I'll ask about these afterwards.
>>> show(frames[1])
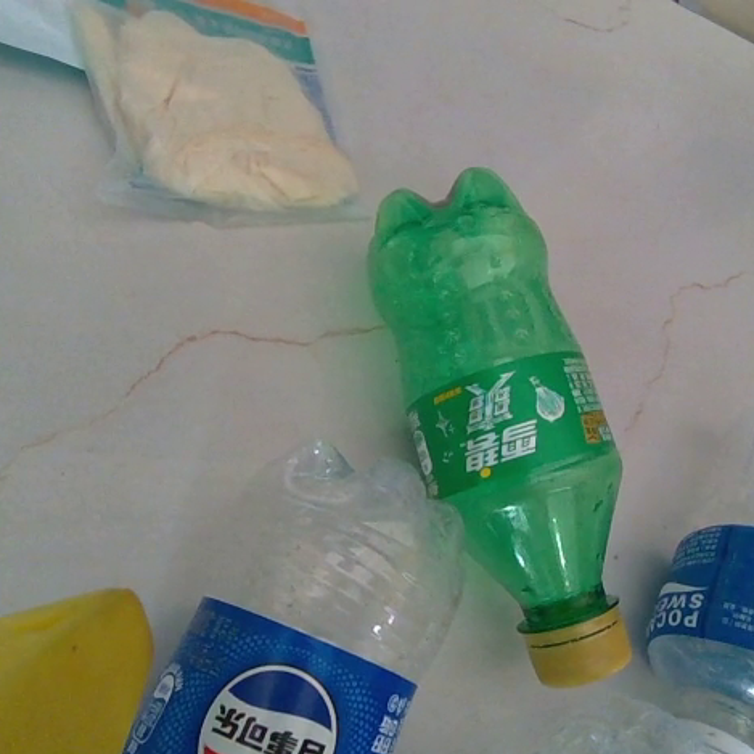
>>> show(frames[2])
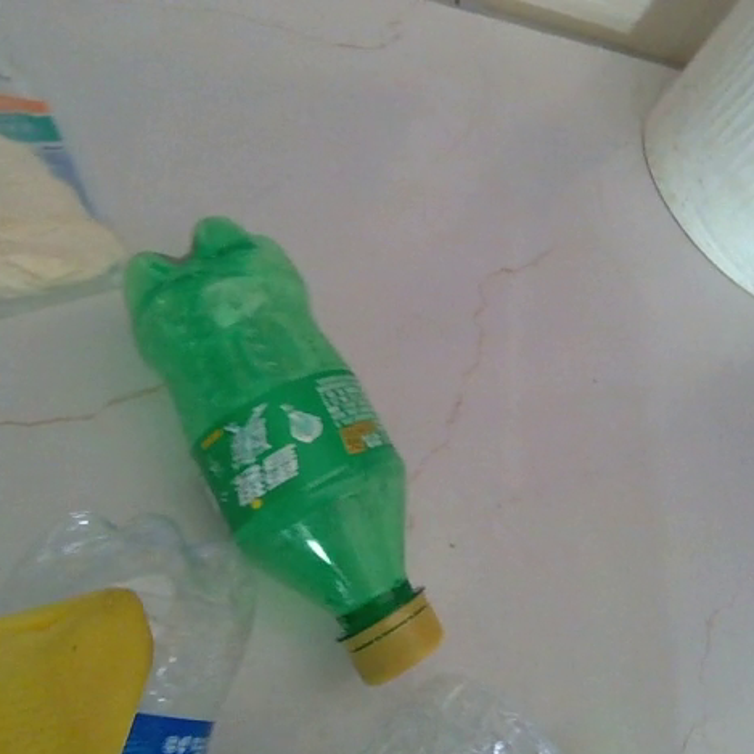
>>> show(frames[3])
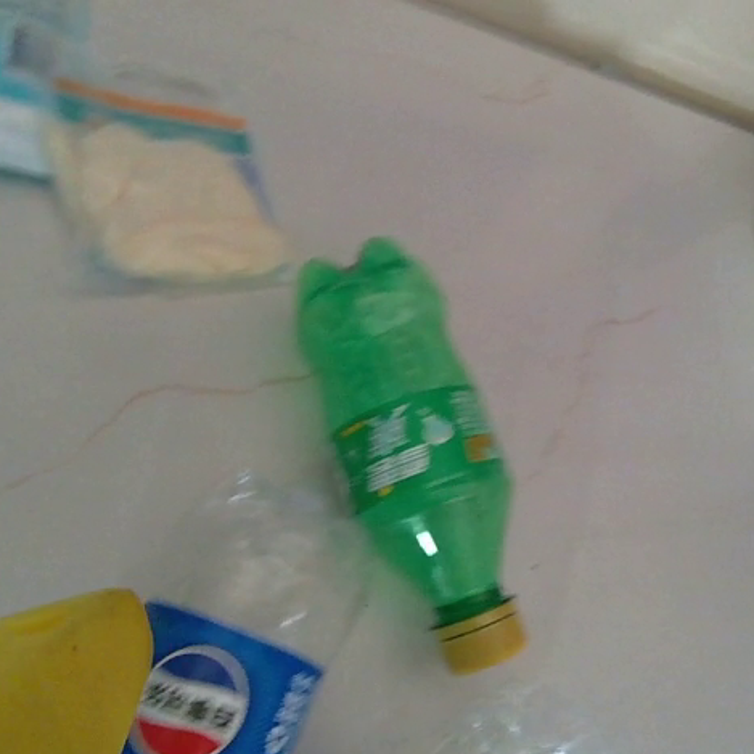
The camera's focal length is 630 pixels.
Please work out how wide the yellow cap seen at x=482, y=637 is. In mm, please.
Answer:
My estimate is 17 mm.
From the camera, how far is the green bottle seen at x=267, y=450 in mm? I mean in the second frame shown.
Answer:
About 186 mm from the camera.
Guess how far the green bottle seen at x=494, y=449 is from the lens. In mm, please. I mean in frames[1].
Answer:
Depth: 176 mm.
